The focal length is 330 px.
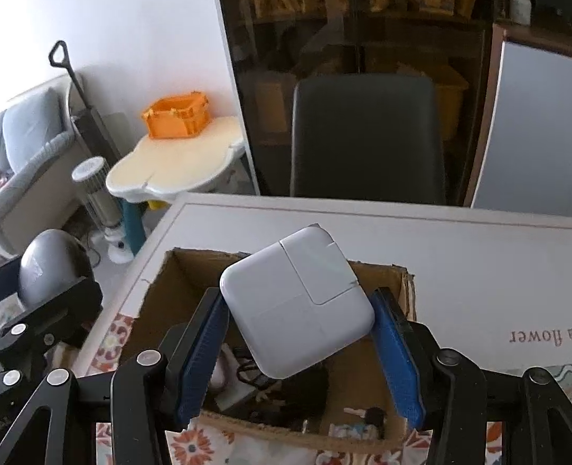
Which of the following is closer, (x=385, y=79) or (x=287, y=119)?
(x=385, y=79)

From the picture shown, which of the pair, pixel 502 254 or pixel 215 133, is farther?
pixel 215 133

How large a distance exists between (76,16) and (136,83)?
23.44 inches

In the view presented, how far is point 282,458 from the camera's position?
0.938 feet

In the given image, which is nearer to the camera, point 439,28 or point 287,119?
point 439,28

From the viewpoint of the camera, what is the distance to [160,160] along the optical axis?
4.161 feet

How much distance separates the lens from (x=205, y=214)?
59.1cm

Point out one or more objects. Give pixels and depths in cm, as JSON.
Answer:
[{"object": "white table", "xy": [504, 261], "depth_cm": 41.4}, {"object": "white square power adapter", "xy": [296, 305], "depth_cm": 10.3}, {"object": "grey case", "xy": [47, 263], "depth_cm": 13.2}]

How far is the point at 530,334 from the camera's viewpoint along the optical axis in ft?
1.06

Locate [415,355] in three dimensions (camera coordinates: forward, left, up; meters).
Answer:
(0.073, -0.032, -0.031)

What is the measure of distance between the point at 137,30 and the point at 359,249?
1.53 m

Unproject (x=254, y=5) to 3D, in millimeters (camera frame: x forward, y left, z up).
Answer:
(859, 109, 724)

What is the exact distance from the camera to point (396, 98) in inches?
27.88

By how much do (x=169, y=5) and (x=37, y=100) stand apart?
1.07 metres

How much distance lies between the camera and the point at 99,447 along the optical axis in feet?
0.97

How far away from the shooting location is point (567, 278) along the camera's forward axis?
0.36 meters

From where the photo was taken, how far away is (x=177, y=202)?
63.0 centimetres

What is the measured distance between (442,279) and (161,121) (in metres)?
1.34
